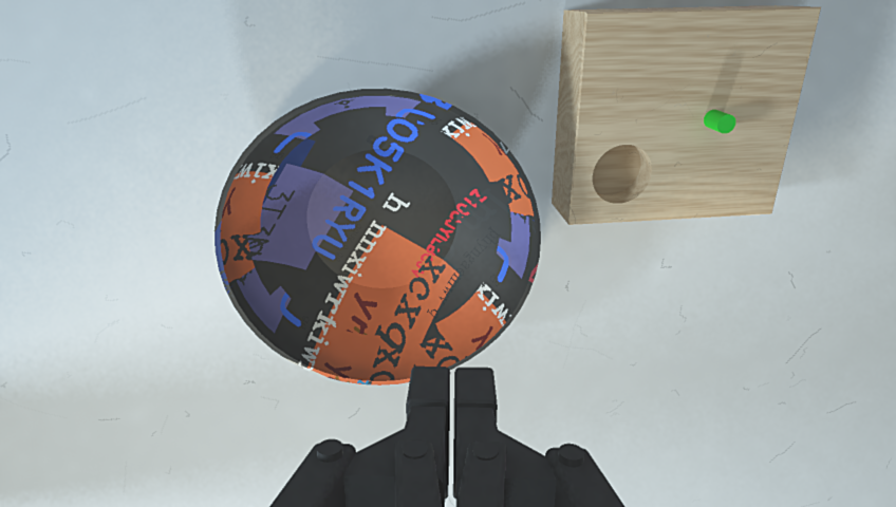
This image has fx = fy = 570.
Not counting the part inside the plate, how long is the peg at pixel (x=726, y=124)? 9 mm
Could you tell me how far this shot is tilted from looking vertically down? 25 degrees
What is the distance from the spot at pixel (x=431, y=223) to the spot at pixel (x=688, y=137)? 91 mm
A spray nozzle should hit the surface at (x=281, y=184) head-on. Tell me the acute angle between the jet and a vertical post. 44 degrees
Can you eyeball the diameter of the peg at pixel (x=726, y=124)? 6 mm
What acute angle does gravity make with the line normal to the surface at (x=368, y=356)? 56 degrees
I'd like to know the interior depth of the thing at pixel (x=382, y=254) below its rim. 28 mm
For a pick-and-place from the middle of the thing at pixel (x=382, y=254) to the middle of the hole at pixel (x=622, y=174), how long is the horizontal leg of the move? 83 mm
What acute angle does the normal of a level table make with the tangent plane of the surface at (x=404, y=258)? 90 degrees
